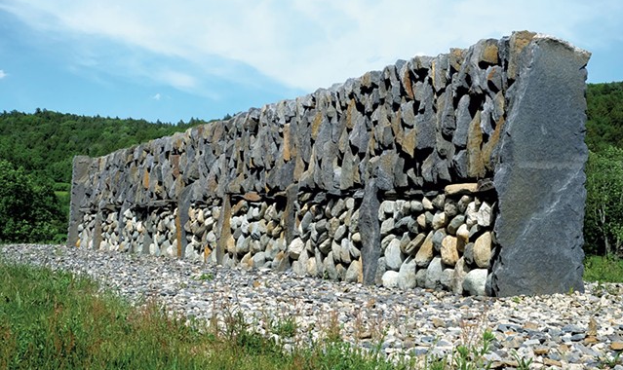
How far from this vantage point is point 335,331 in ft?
14.6

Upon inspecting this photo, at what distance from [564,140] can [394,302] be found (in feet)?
7.58

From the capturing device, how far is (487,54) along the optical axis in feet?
22.8

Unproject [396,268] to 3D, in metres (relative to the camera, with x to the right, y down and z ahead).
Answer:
(1.01, 0.99, 8.13)

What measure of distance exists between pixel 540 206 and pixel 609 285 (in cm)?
157

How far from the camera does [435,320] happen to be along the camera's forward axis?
5.38 metres

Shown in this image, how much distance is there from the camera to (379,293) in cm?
740

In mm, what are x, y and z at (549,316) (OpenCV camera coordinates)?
(1895, 1052, 5453)

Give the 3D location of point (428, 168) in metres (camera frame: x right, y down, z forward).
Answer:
(1.31, -0.18, 7.66)

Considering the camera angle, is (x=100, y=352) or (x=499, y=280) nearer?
(x=100, y=352)

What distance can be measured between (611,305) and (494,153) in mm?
1731

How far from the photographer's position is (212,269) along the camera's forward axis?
10.9 meters

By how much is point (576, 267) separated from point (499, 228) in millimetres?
947

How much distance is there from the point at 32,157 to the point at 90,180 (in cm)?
1586

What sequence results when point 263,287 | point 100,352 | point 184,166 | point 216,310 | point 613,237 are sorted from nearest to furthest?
point 100,352 → point 216,310 → point 263,287 → point 184,166 → point 613,237

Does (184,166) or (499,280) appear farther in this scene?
(184,166)

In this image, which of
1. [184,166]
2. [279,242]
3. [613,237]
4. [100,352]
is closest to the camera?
[100,352]

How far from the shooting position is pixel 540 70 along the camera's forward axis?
6.53 metres

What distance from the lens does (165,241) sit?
1521 centimetres

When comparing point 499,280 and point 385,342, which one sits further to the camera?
point 499,280

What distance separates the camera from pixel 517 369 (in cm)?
410

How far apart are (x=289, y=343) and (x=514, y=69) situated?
11.8ft

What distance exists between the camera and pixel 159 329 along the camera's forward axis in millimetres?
4751
